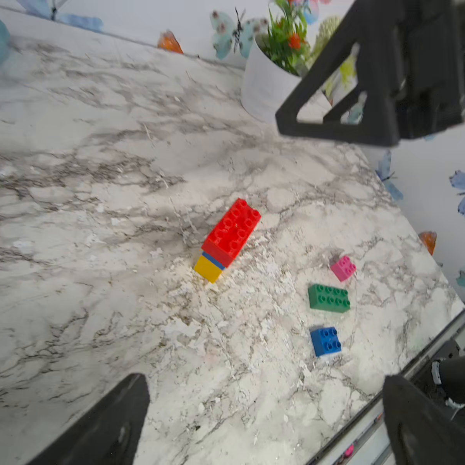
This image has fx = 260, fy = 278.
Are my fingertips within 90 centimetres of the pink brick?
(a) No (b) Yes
(b)
